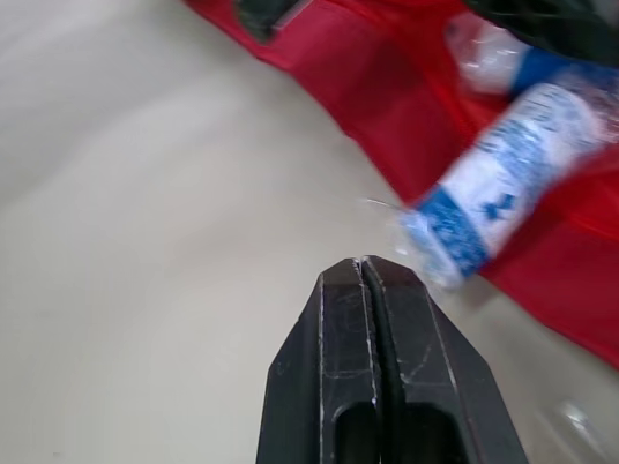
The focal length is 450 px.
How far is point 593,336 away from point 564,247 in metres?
0.03

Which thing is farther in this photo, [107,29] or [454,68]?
[107,29]

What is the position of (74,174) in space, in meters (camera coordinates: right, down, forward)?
(-0.104, -0.025, 0.201)

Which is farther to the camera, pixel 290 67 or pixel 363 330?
pixel 290 67

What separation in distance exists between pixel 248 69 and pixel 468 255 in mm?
140

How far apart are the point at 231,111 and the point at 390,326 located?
0.16 meters

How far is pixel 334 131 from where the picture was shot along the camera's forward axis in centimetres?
18.8

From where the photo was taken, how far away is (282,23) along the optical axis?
0.460 ft

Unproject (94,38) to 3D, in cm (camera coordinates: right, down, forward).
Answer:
(-11.5, -10.3, 24.4)

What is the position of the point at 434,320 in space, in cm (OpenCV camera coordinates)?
(1.9, 1.4, 6.9)

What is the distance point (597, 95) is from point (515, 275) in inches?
2.35

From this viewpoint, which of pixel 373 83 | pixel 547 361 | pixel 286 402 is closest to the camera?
pixel 286 402

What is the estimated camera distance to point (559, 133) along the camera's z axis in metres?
0.13

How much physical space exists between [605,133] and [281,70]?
134mm

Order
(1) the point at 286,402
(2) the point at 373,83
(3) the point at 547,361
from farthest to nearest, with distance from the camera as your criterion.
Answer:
(2) the point at 373,83
(3) the point at 547,361
(1) the point at 286,402

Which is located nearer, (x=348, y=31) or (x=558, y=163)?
(x=558, y=163)

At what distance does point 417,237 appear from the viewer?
0.13 meters

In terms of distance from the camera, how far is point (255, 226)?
0.17 metres

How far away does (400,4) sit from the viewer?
18.7 centimetres

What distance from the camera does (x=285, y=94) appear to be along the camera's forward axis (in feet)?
0.66

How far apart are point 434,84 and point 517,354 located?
0.10m

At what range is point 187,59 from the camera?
0.740 ft

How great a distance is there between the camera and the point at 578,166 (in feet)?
0.46
